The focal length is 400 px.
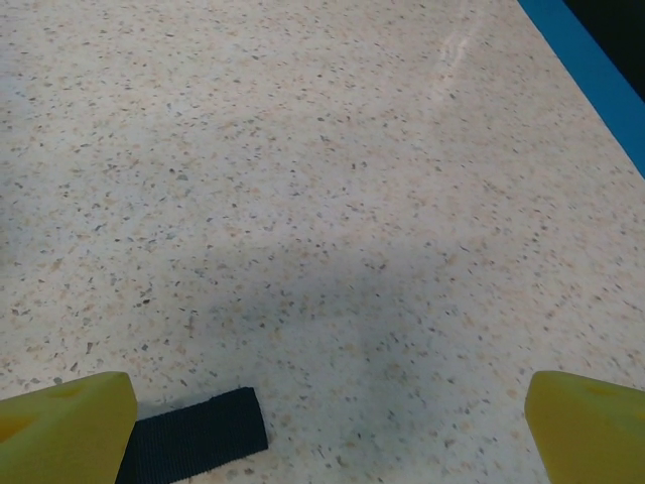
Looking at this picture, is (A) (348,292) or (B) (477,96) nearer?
(A) (348,292)

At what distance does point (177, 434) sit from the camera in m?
0.15

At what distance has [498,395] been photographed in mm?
176

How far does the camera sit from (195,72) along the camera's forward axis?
0.24 meters

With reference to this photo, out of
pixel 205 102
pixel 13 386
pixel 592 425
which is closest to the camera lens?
pixel 592 425

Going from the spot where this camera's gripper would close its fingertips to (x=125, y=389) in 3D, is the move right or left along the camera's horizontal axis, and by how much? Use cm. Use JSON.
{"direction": "left", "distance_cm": 4.7}

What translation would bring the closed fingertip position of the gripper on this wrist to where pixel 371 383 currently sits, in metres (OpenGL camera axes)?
(0.019, -0.025, -0.078)

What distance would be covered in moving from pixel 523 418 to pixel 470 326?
4.5 centimetres

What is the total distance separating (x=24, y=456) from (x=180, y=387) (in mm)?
101

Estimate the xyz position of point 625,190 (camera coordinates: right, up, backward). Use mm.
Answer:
(196, 36, -254)

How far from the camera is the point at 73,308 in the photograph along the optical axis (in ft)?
0.55

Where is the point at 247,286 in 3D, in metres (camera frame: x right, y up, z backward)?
(-0.035, -0.019, -0.183)

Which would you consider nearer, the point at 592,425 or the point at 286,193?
the point at 592,425

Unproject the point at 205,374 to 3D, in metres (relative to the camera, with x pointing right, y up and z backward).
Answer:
(-0.049, -0.053, -0.162)

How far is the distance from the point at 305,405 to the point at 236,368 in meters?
0.03

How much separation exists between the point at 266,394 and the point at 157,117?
0.535 ft

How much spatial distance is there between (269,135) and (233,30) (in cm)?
9.8

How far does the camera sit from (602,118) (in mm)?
290

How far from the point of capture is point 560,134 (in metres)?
0.27

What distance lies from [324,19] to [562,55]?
0.658 ft

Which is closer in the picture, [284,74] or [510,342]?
[510,342]

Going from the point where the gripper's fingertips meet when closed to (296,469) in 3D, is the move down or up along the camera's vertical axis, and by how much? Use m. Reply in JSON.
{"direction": "down", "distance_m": 0.051}

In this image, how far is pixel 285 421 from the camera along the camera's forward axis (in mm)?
158

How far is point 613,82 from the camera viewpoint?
31.4cm

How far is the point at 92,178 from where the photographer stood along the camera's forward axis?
0.646 ft

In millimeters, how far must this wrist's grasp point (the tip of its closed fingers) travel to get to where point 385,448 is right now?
85

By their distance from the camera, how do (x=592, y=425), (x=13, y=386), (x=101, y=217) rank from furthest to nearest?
(x=101, y=217) → (x=13, y=386) → (x=592, y=425)
